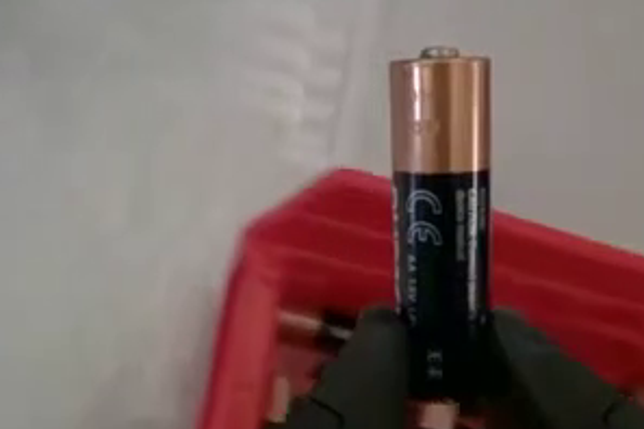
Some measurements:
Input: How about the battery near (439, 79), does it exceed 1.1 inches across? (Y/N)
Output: N
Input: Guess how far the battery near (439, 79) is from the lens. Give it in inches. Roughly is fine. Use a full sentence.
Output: The camera sees the battery near (439, 79) at a depth of 4 inches.
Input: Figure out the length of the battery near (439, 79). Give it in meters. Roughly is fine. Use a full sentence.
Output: At its longest, the battery near (439, 79) measures roughly 0.05 meters.
